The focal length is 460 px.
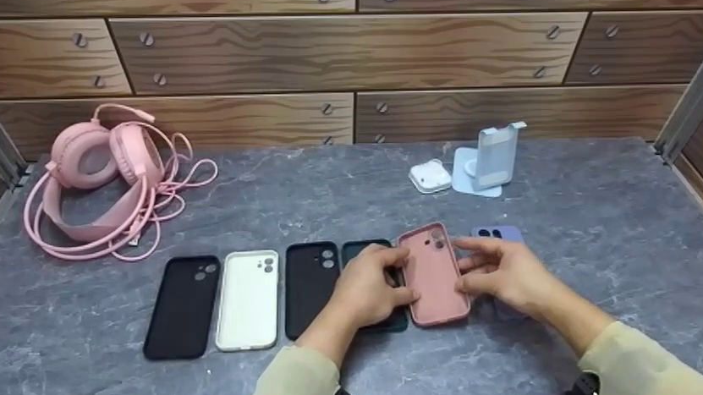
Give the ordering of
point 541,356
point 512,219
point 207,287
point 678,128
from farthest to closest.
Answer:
1. point 678,128
2. point 512,219
3. point 207,287
4. point 541,356

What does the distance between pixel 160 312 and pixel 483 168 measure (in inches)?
20.32

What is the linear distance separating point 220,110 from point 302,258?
0.308 m

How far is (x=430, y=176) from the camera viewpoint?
759 mm

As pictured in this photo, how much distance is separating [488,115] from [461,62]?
0.406ft

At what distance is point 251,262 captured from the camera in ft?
2.114

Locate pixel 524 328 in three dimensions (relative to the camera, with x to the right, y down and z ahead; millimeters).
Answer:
(222, 169, 580)

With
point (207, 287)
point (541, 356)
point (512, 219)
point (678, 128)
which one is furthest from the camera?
point (678, 128)

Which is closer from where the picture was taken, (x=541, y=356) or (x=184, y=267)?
(x=541, y=356)

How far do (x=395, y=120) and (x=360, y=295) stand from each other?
392 mm

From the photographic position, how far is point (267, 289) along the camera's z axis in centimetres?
61.0

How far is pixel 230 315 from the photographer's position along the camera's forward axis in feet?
1.910

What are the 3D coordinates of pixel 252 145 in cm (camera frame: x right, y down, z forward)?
(-17.9, -9.3, 84.3)

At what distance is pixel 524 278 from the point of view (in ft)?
1.692

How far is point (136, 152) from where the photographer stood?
684mm

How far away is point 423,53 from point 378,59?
2.80 inches

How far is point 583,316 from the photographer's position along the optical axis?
0.468 metres

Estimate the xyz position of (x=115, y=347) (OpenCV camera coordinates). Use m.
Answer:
(-0.290, 0.185, 0.556)

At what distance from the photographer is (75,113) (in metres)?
0.762

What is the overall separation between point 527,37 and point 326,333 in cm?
55.4

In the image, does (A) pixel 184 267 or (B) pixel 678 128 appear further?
(B) pixel 678 128

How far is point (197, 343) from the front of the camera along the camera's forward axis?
556 mm

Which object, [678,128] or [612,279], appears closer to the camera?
[612,279]
